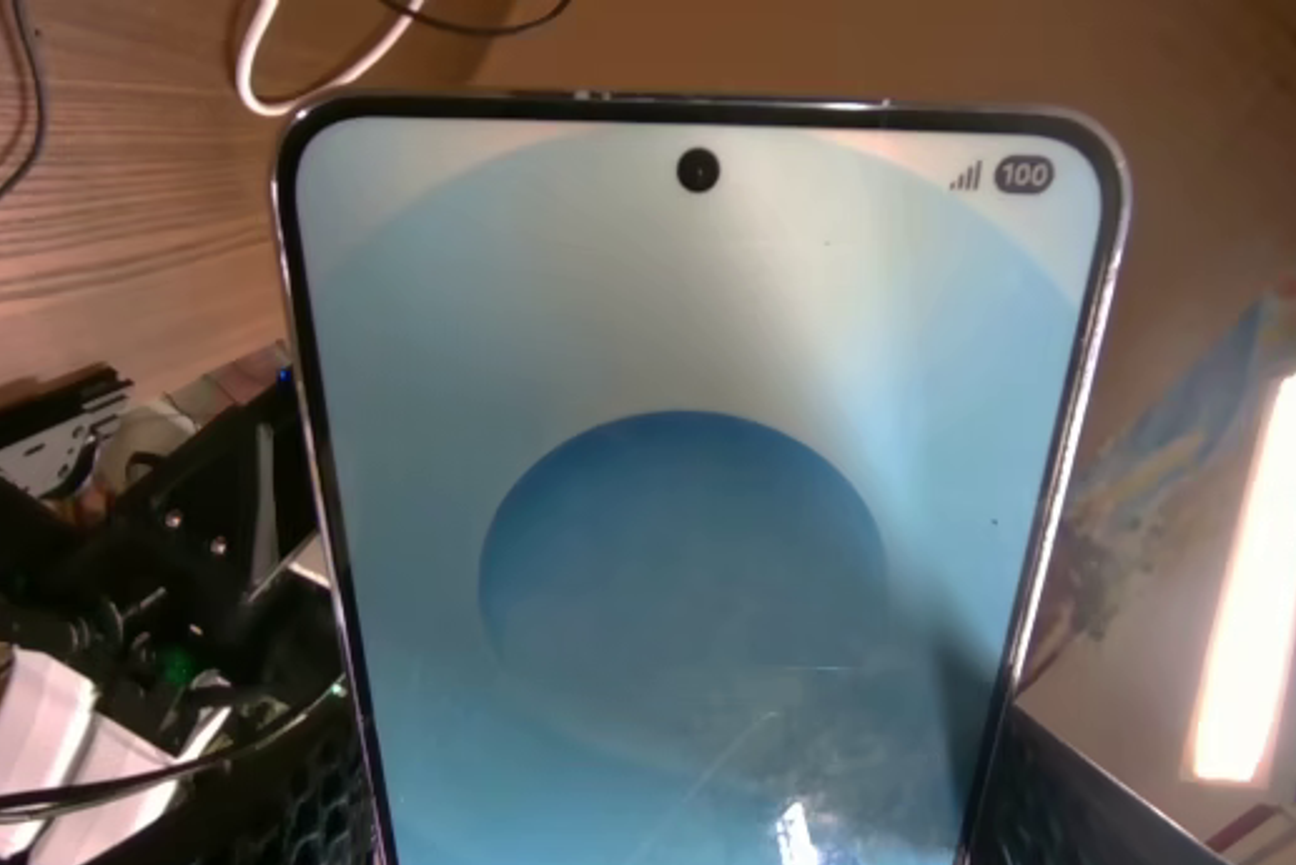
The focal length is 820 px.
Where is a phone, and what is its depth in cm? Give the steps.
Location: (695, 324)
Edges: (319, 497), (1059, 497)
Span in pixels = 1059 − 319 = 740 px
True span ≈ 7.1 cm
Distance from the camera = focal length × true span / span in pixels = 820 × 7.1 / 740 = 7.9 cm
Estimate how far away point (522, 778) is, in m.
0.091
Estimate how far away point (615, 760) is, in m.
0.090
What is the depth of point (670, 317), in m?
0.072
